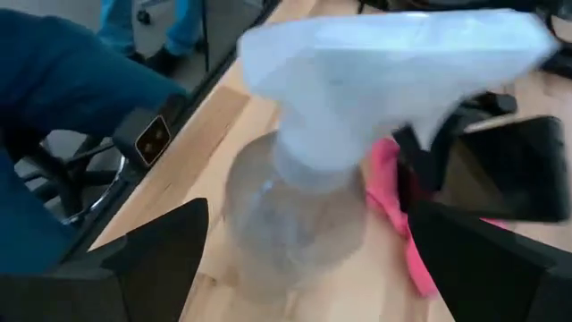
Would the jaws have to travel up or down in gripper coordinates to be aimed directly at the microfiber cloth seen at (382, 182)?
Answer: Down
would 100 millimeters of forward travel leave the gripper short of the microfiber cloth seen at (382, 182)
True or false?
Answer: True
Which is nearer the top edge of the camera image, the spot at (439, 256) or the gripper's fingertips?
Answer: The gripper's fingertips
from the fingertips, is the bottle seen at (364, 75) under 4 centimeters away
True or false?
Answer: False
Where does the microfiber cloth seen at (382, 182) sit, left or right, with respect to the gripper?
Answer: right
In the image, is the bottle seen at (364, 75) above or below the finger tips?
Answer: Above
